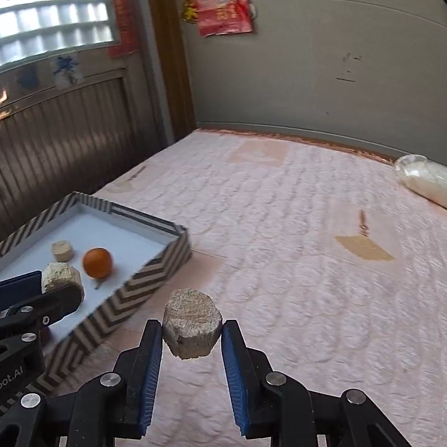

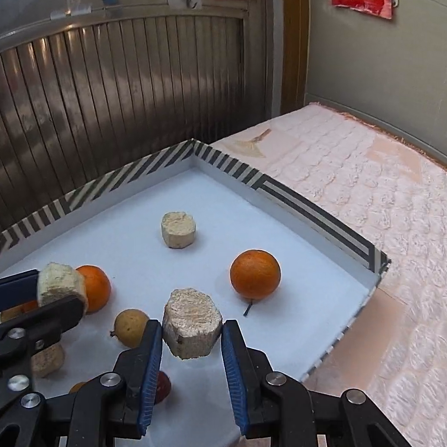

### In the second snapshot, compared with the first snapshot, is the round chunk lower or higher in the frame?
higher

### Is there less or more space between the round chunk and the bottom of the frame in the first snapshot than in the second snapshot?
less

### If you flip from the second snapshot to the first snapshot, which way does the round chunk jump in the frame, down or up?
down

